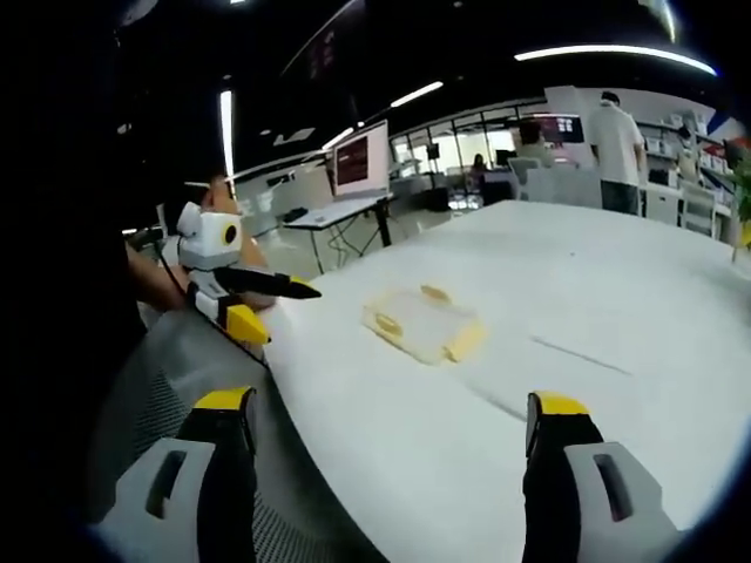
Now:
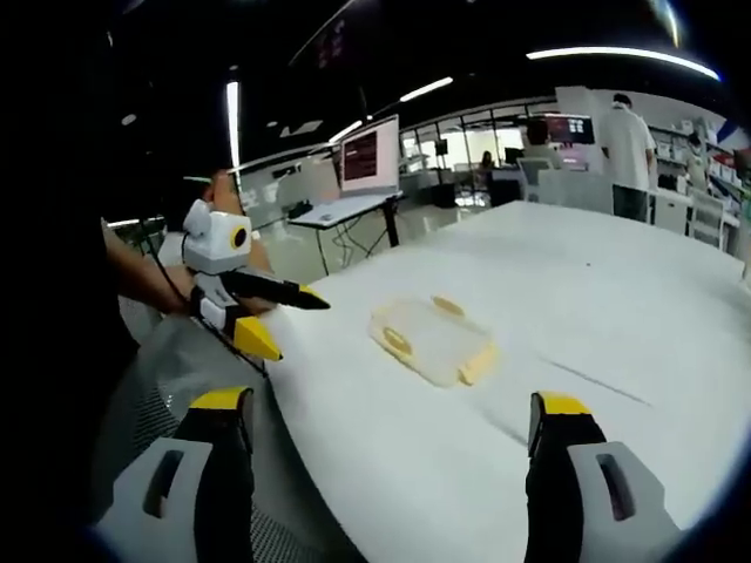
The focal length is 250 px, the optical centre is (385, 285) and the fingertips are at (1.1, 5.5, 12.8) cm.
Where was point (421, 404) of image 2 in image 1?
[411, 380]
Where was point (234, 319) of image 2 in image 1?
[225, 308]
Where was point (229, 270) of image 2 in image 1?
[222, 266]
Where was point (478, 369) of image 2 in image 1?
[465, 347]
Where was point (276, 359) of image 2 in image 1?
[265, 342]
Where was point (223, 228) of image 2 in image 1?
[214, 226]
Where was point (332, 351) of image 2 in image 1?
[327, 339]
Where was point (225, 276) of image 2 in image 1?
[219, 271]
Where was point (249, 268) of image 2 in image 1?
[241, 263]
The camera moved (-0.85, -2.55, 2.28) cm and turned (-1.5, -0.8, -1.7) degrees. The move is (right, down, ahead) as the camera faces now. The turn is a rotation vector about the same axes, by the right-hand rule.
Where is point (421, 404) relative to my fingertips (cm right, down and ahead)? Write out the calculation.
Same point in image 1: (411, 380)
Lens distortion: too large to triangulate
Depth by eye ≈ 24.0 cm
Right of the camera ≈ 3.9 cm
Down from the camera ≈ 12.5 cm
From the fingertips = (right, down, depth) - fingertips = (3.9, 12.5, 24.0) - (1.1, 5.5, 12.8) = (2.8, 7.0, 11.2) cm
Between the fingers? no
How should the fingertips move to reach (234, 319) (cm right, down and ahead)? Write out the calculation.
Same point in image 1: (225, 308)
Lens distortion: too large to triangulate
Depth by eye ≈ 19.1 cm
Right of the camera ≈ -13.4 cm
Down from the camera ≈ 3.0 cm
From the fingertips = (right, down, depth) - fingertips = (-13.4, 3.0, 19.1) - (1.1, 5.5, 12.8) = (-14.5, -2.5, 6.3) cm
Between the fingers? no
